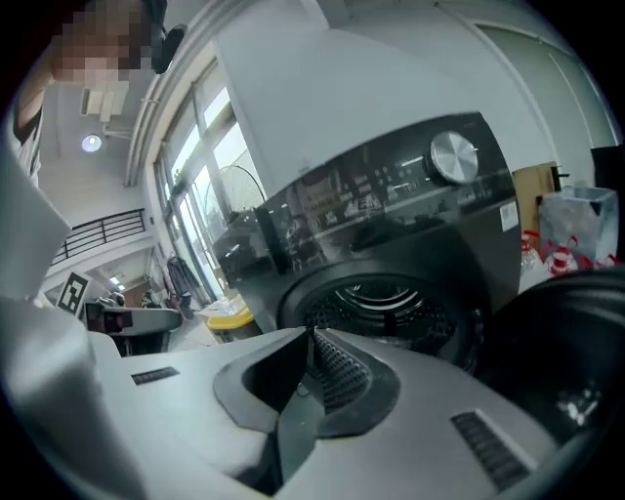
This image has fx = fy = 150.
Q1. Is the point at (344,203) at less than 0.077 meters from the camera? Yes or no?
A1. No.

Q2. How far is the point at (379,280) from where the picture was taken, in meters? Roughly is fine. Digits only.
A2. 0.20

